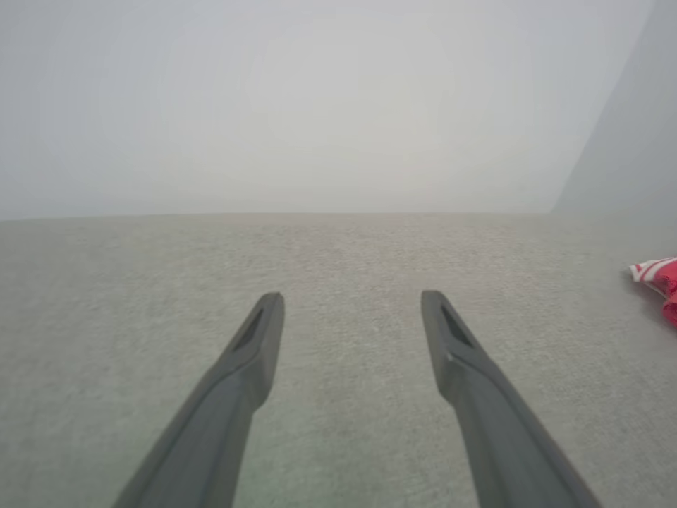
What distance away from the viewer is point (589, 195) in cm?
66.2

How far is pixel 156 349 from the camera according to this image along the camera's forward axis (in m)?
0.195

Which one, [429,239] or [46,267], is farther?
[429,239]

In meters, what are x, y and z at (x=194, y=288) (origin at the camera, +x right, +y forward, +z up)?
(-0.098, 0.239, -0.024)

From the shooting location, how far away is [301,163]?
0.528m

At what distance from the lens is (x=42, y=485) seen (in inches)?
5.39

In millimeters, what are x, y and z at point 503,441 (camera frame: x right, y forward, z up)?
(29, 57, -33)

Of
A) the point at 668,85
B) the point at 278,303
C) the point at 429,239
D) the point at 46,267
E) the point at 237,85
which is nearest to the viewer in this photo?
the point at 278,303

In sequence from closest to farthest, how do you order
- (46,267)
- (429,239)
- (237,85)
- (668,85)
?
(46,267) → (429,239) → (237,85) → (668,85)

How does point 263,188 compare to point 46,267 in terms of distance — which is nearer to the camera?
point 46,267

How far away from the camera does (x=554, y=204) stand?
680 millimetres

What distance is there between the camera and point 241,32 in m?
0.423

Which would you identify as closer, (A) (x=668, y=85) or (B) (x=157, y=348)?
(B) (x=157, y=348)

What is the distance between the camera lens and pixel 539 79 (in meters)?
0.531

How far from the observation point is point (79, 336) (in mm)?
199

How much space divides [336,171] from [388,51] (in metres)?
0.179

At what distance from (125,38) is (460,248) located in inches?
17.22

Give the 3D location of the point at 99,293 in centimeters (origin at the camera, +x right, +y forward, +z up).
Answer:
(-15.7, 23.1, -2.6)

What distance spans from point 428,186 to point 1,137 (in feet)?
1.951

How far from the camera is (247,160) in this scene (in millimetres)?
509

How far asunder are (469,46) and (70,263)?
53.6 centimetres

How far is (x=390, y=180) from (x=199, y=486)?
0.556 metres

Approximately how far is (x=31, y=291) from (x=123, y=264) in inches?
2.19
